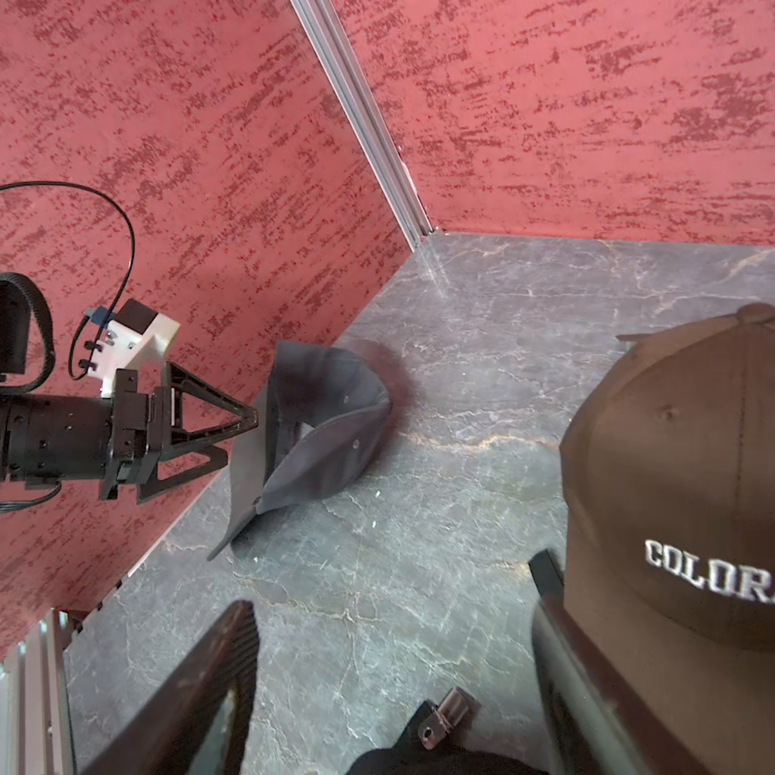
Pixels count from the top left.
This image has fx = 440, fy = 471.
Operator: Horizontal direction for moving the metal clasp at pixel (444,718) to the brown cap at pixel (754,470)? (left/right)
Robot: right
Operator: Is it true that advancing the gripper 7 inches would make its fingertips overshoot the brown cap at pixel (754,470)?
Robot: yep
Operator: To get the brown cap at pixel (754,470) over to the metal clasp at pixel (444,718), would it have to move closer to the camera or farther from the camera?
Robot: farther
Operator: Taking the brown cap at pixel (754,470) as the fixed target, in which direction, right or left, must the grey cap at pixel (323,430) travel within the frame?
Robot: right
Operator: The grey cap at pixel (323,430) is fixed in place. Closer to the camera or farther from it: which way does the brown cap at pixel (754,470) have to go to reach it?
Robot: farther
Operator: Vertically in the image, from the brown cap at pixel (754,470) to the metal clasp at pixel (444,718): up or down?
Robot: down
